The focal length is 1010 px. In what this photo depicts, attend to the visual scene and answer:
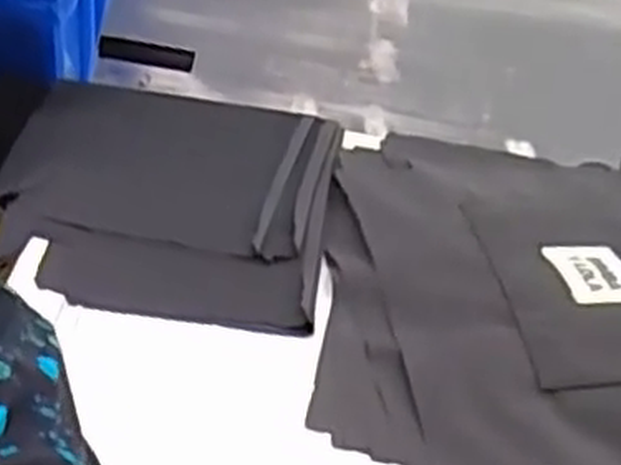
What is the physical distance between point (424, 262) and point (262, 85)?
328mm

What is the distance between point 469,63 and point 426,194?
0.304 m

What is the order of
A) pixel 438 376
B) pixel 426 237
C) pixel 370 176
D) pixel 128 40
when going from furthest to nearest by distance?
pixel 128 40 > pixel 370 176 > pixel 426 237 > pixel 438 376

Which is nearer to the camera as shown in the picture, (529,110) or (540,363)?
(540,363)

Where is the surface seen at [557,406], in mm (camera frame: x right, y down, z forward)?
(104, 74, 455)

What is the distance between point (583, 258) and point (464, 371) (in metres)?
0.100

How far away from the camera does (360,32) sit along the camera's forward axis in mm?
839

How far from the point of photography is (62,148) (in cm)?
56.8

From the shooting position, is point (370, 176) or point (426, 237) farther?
point (370, 176)

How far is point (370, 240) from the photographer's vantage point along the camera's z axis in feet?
1.747

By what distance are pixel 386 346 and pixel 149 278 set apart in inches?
4.55

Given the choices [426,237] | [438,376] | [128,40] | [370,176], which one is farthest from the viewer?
[128,40]

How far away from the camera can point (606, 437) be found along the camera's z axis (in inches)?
17.58

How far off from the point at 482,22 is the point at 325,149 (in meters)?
0.311

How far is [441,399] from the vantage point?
45.2 cm

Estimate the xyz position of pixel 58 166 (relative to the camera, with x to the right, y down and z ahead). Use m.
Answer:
(-0.140, -0.037, 0.550)

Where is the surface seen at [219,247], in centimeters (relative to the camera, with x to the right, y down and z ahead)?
(-4.6, 0.8, 51.4)

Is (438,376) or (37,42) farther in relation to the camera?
(37,42)

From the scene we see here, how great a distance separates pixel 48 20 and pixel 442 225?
0.264 meters

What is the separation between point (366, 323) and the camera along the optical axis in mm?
485

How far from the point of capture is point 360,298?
0.497 meters

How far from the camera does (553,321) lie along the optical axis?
0.486 meters

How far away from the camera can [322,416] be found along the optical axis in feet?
1.412
